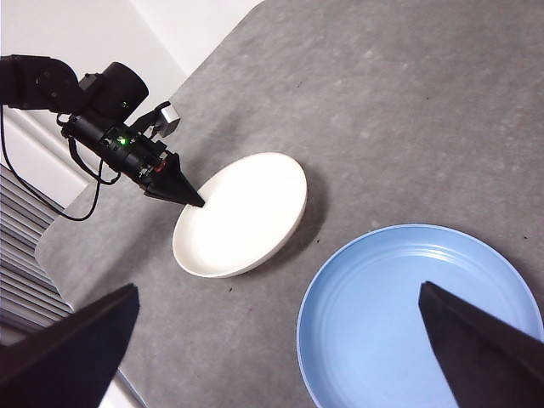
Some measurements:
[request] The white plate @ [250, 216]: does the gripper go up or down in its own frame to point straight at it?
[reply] down
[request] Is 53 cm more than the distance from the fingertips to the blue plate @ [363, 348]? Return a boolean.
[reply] true
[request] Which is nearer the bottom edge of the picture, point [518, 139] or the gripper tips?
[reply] the gripper tips
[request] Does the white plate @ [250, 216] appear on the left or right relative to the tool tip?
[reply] left
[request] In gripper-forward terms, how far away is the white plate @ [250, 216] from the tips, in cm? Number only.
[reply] 35.5
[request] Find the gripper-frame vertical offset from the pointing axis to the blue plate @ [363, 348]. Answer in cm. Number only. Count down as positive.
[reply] 17.8
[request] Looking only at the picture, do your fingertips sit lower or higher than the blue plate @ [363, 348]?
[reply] higher
